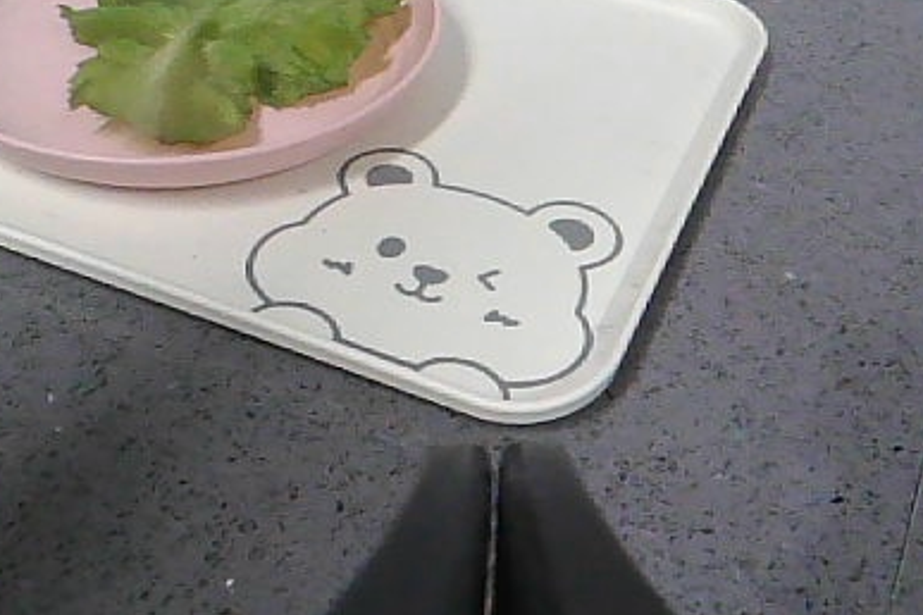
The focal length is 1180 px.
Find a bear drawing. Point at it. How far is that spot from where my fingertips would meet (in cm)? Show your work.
Where the fingertips would meet: pixel (497, 529), depth: about 12.0 cm
Bear drawing: pixel (459, 284), depth: about 38.6 cm
Ahead = object depth - fingertip depth = 38.6 - 12.0 = 26.6 cm
Right of the fingertips: about -1.2 cm
Down from the fingertips: about -1.4 cm
Straight-line distance = sqrt(ahead^2 + right^2 + down^2) = sqrt(26.6^2 + (-1.2)^2 + (-1.4)^2) = 26.7 cm
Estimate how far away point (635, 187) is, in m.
0.434
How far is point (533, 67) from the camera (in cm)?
48.9
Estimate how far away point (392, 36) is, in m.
0.473
